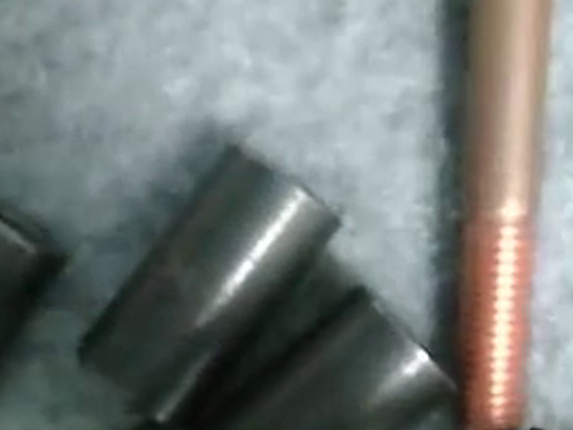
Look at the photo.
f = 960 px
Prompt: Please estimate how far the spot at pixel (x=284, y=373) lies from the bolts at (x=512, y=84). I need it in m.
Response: 0.044 meters

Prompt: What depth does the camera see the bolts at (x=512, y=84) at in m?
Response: 0.117 meters

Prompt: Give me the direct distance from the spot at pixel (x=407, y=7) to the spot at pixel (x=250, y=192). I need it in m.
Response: 0.033 meters

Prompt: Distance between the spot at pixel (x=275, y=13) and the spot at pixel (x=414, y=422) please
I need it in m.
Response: 0.055 meters

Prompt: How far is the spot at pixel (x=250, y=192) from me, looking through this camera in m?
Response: 0.115 meters

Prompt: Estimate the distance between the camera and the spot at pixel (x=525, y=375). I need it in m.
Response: 0.119 meters

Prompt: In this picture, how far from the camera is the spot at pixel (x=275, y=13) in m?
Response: 0.128 meters

